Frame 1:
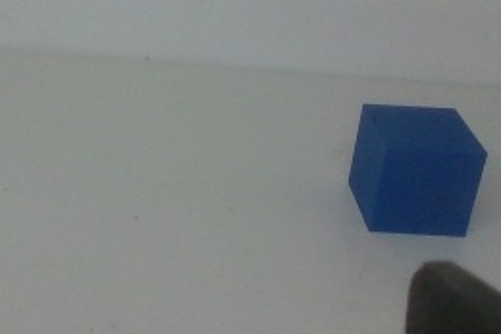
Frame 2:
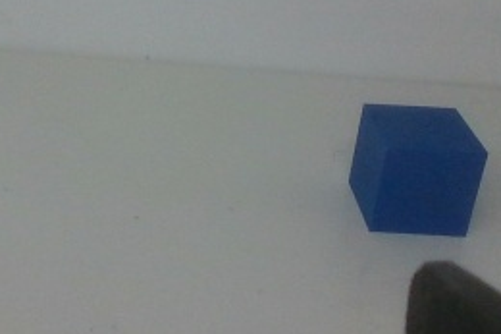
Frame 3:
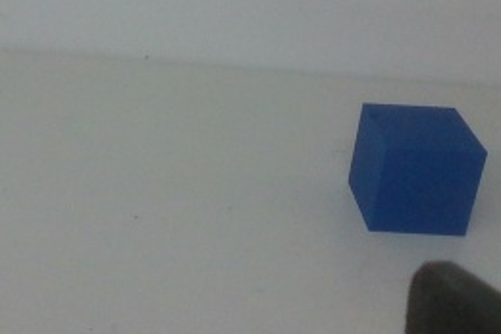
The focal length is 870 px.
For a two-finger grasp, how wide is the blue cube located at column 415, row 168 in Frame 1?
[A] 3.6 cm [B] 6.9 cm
B
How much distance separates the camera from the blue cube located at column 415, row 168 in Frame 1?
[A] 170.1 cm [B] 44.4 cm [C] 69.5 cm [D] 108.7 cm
B
